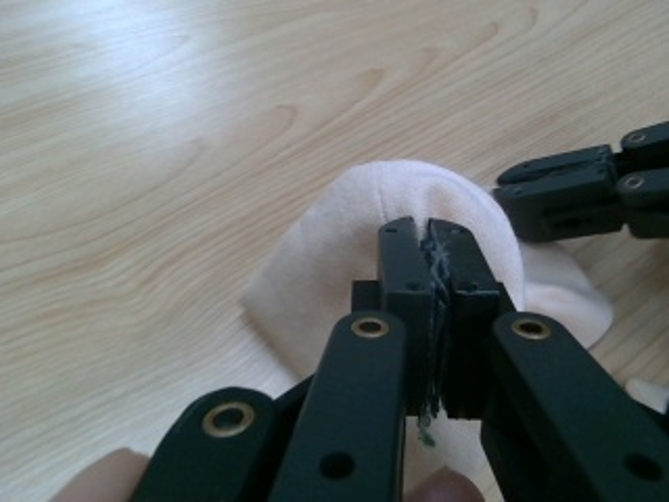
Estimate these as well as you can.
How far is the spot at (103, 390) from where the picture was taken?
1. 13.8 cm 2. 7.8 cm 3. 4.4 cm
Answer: 1
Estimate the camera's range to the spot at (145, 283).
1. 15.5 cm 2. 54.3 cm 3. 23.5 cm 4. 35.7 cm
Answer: 1
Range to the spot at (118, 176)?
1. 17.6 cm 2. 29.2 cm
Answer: 1
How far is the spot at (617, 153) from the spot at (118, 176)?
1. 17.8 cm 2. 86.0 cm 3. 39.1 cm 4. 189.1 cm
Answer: 1
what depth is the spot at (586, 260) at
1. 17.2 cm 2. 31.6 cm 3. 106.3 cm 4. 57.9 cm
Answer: 1
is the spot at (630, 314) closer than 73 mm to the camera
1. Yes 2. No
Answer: 2
